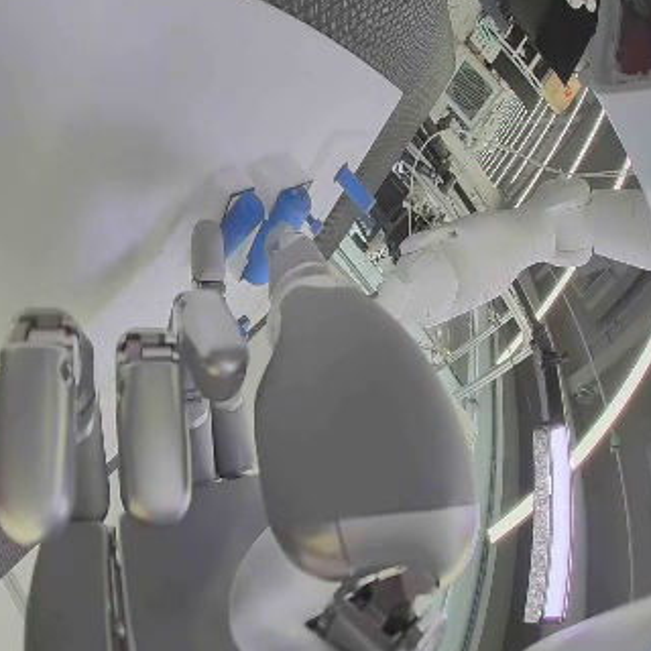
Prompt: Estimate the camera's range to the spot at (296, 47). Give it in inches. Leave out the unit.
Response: 4

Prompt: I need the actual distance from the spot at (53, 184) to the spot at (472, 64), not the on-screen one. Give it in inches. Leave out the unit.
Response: 101

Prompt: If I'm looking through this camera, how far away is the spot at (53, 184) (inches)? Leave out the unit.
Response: 2

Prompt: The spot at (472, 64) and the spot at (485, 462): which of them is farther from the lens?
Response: spot at (485, 462)

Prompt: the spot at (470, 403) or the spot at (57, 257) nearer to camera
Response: spot at (57, 257)

